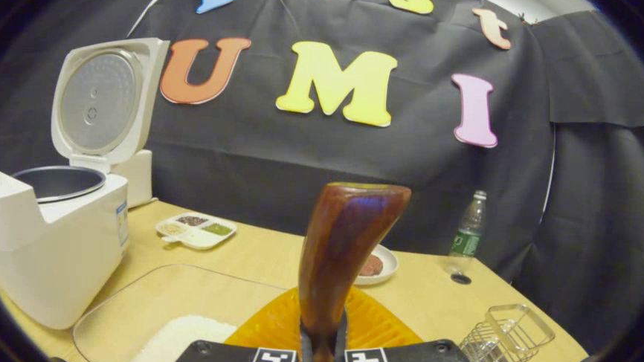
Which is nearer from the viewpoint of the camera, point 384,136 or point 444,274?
point 444,274

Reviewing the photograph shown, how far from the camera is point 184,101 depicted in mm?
646

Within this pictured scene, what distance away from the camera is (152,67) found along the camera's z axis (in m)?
0.246

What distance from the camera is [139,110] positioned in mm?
263

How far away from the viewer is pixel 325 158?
2.290 feet

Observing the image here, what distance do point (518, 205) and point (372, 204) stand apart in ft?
3.086

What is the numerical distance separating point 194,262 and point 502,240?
0.962 metres

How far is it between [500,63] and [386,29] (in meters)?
0.508

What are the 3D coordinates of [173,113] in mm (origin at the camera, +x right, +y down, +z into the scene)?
(-480, -256, 641)

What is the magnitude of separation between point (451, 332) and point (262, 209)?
1.998ft

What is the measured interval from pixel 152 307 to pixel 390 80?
871 mm

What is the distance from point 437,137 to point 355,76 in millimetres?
346

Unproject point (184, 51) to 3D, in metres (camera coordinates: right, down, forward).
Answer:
(-0.478, -0.520, 0.614)

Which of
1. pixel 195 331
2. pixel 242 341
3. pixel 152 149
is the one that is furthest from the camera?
pixel 152 149

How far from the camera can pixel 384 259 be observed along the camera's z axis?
0.488 m

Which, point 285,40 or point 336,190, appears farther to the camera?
point 285,40

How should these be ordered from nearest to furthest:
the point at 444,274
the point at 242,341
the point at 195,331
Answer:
the point at 242,341 < the point at 195,331 < the point at 444,274

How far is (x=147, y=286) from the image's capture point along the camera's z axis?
24.8 cm

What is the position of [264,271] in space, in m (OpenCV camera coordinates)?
(-0.102, 0.181, 0.384)

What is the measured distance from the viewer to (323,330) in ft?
0.276

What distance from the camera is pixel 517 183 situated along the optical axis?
66.9cm

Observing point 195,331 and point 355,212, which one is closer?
point 355,212

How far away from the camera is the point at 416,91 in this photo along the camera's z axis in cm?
70.0
